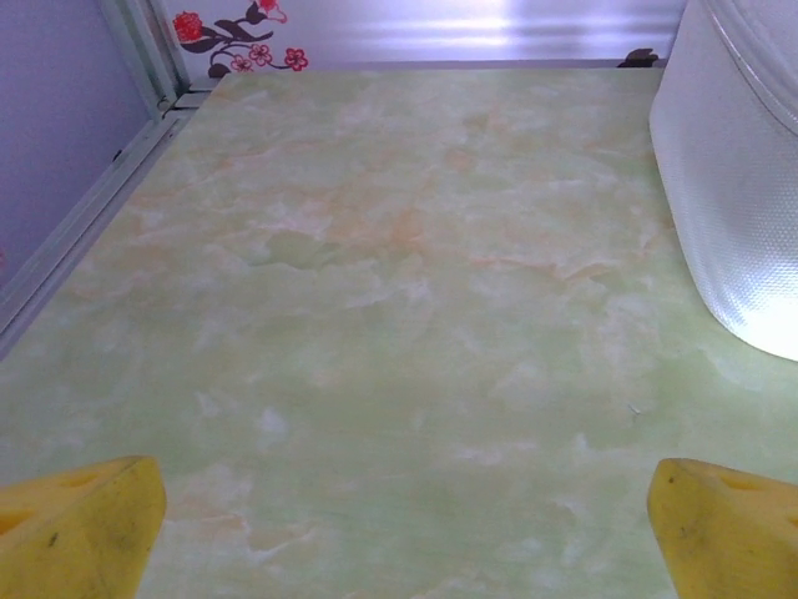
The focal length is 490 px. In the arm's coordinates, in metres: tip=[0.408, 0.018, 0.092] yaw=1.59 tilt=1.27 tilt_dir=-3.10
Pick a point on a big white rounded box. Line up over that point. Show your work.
Big white rounded box: pixel (725, 121)
Going straight down, the gripper lands at: (417, 568)
Offset right in the picture ≈ 0.126 m
Offset up in the picture ≈ 0.145 m
Picture right, in the arm's axes = (cos(yaw), sin(yaw)) = (cos(1.59), sin(1.59)) = (-0.019, 1.000)
Picture up, in the arm's axes = (-sin(yaw), cos(yaw)) = (-1.000, -0.019)
Move = offset right · picture right + offset up · picture up = 0.126 · (-0.019, 1.000) + 0.145 · (-1.000, -0.019) = (-0.147, 0.123) m
New position = tip + move = (0.408, 0.018) + (-0.147, 0.123) = (0.261, 0.141) m
Length of the move = √((-0.147)² + 0.123²) = 0.192 m
Already lined up (within 0.02 m)? 0.192 ≥ 0.02, so no
